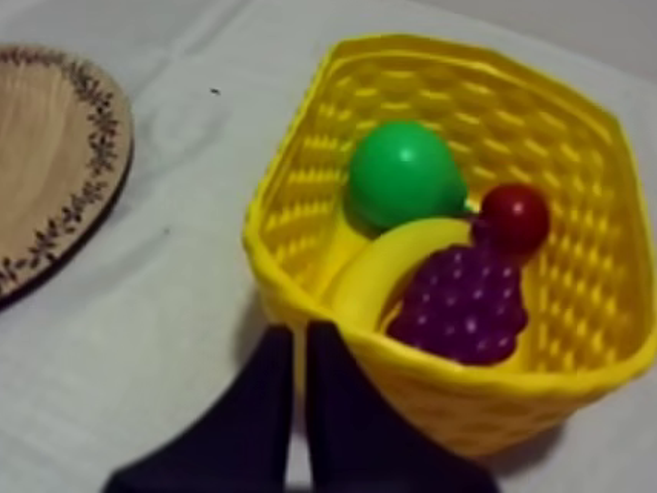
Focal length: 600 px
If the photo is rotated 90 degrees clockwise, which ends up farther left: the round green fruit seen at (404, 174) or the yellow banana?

the yellow banana

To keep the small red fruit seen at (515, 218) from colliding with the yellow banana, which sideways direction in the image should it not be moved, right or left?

left

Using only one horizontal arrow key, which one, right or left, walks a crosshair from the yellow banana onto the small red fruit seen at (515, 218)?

right

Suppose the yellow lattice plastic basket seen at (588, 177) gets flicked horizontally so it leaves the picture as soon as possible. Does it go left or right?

right

